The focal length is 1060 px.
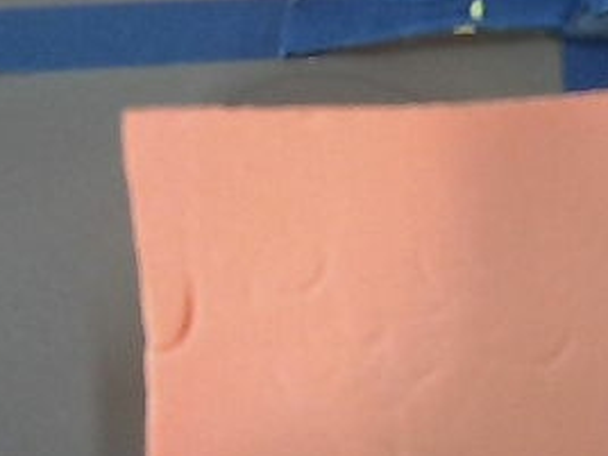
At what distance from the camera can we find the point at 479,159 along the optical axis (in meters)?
0.118

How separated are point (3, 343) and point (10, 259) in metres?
0.013

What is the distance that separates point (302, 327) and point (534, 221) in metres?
0.028

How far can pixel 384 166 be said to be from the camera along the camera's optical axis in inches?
4.64

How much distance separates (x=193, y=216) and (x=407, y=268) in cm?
2.4

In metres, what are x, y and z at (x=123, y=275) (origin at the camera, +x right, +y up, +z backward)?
(-0.028, -0.008, -0.172)

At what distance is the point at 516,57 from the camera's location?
0.562 feet

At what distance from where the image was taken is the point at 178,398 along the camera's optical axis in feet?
0.384

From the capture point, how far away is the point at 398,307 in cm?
11.7

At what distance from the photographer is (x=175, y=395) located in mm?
117

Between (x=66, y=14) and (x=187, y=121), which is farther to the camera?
(x=66, y=14)

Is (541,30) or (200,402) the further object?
(541,30)

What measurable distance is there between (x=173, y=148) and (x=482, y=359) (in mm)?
41

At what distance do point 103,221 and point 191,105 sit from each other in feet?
0.075

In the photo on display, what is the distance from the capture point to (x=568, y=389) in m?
0.117

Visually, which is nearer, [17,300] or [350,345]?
[350,345]

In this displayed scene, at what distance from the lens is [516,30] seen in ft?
0.562

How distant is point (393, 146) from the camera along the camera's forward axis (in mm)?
118

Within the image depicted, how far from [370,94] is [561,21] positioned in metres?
0.033

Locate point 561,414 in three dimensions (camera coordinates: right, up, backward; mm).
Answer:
(29, -21, -117)

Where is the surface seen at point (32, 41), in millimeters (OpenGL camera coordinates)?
(-41, 28, -170)
